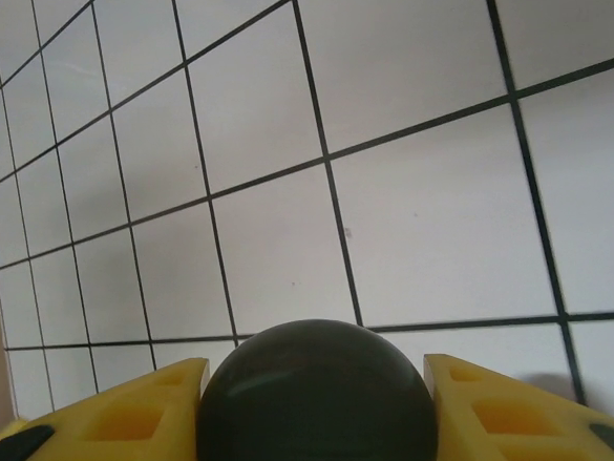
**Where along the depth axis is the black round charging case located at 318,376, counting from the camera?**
I'd say 77 mm.

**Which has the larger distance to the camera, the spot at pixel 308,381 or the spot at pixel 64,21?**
The spot at pixel 64,21 is deeper.

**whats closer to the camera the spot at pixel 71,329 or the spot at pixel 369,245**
The spot at pixel 369,245, I think.

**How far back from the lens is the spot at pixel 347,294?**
Roughly 238 mm.

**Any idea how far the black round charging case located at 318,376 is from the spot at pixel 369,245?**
155 mm

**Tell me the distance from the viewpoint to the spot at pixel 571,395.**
Estimated at 179 mm.

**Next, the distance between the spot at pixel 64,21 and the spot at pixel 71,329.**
Around 300 mm, point to point.

